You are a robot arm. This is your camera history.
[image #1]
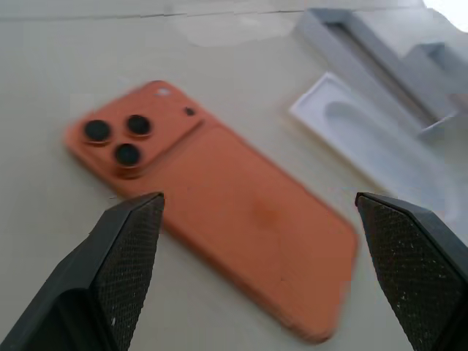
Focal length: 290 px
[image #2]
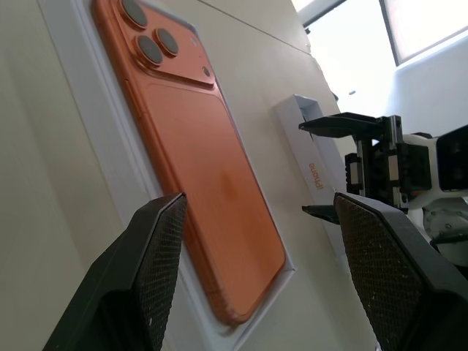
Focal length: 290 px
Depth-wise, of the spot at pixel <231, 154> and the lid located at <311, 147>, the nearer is the spot at pixel <231, 154>.
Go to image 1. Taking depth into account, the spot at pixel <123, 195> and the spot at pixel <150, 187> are 15 mm apart.
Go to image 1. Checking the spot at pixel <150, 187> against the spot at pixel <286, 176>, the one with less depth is the spot at pixel <150, 187>.
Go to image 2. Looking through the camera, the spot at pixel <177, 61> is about 168 mm away.
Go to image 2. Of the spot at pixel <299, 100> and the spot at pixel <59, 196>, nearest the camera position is the spot at pixel <59, 196>.
